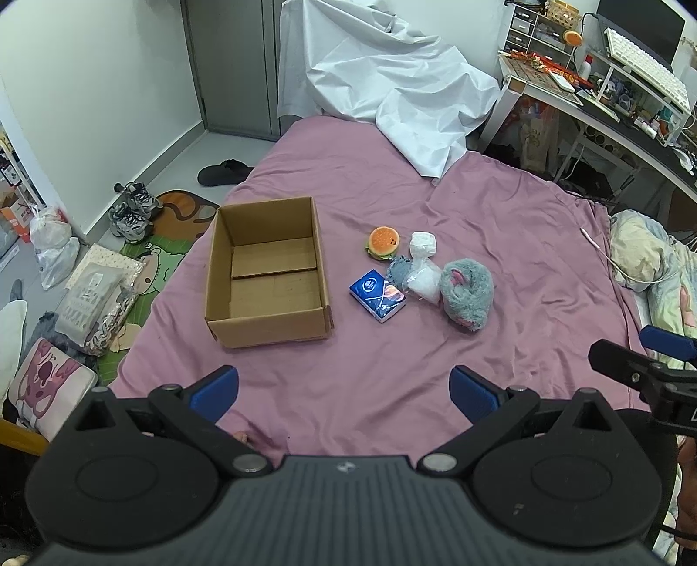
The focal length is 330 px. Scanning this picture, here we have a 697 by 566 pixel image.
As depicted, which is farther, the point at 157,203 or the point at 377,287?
the point at 157,203

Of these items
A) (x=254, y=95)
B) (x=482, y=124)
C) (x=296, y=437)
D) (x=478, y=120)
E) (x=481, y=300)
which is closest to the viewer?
(x=296, y=437)

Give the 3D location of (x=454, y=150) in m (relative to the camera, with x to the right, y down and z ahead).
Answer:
(0.257, -0.328, 0.682)

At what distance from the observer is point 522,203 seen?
62.0cm

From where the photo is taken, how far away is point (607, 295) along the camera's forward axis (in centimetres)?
50.8

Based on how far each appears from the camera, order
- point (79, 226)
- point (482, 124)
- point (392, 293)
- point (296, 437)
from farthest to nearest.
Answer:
1. point (79, 226)
2. point (482, 124)
3. point (392, 293)
4. point (296, 437)

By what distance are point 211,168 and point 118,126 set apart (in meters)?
0.499

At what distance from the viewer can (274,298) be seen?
1.606 ft

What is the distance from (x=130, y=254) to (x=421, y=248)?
3.684ft

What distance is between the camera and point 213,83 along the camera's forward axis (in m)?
1.307

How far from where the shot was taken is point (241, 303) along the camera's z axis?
48.3cm

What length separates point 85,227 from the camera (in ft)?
3.439

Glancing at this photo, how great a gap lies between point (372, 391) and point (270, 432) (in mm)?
145

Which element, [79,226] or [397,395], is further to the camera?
[79,226]

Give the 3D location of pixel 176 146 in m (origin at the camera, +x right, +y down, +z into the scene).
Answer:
(-0.876, -0.744, 1.402)

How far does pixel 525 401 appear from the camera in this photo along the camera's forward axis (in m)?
0.080

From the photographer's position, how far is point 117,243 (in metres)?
1.103

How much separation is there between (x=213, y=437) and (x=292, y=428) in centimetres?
35.6

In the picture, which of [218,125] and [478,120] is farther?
[218,125]

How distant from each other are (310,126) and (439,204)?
1.305 feet

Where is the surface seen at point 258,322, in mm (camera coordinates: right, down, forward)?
(-104, 39, 381)

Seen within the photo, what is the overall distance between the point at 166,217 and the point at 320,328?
1.108 metres

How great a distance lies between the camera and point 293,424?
39.2cm
